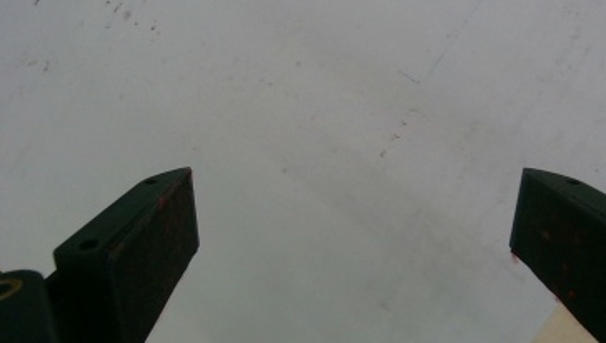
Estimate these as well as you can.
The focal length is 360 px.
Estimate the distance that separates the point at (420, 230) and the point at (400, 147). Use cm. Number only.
4.5
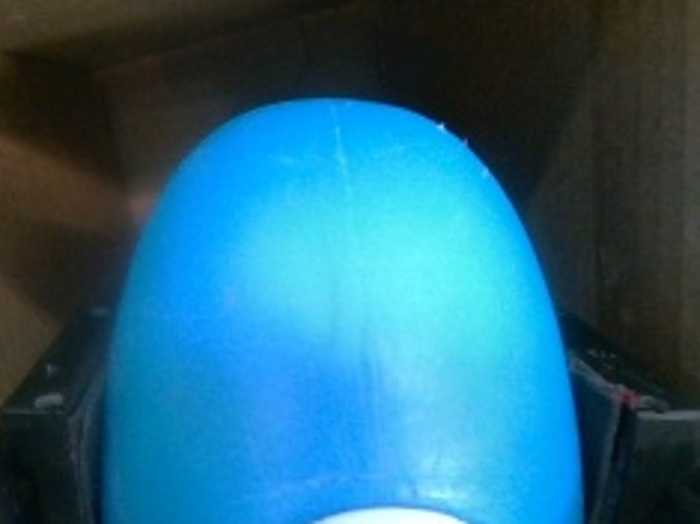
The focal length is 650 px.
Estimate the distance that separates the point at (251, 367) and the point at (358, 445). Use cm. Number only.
1.4
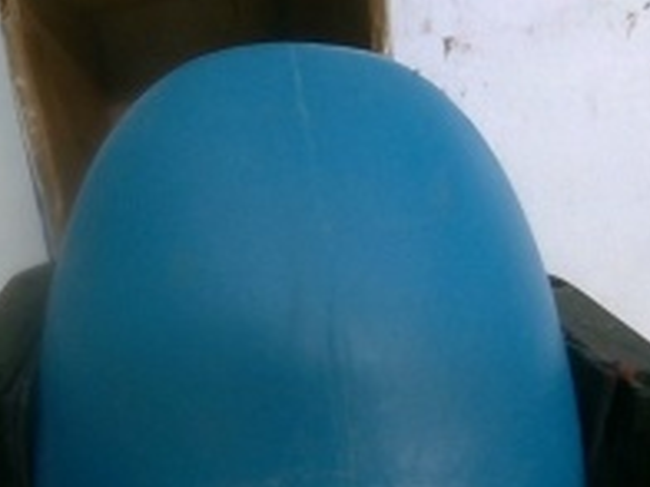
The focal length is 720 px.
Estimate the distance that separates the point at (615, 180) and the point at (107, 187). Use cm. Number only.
36.2
